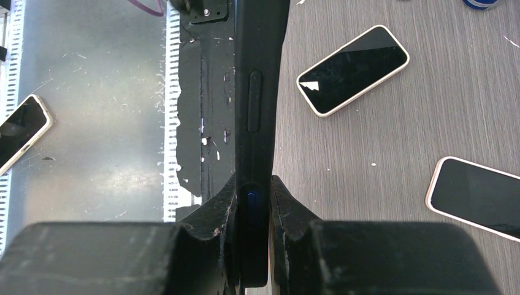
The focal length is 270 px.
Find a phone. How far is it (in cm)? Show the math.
Pixel: (369, 59)
Edges: (306, 100), (398, 41)
Apparent span = √((398 - 306)² + (100 - 41)²) = 109 px
Actual span ≈ 15.2 cm
Depth = focal length × actual span / apparent span = 270 × 15.2 / 109 = 37.7 cm
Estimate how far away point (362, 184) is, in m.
0.373
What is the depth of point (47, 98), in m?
0.516
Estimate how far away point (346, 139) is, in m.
0.385
